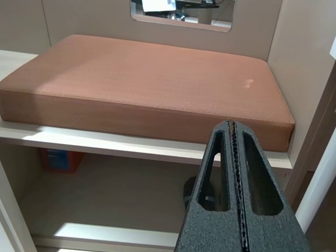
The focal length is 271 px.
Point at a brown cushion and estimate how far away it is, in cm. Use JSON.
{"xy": [136, 79], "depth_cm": 67.3}
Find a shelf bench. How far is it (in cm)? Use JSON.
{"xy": [103, 145], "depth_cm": 59.8}
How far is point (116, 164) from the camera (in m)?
1.019
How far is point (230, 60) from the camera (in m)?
0.876
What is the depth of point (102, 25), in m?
0.892
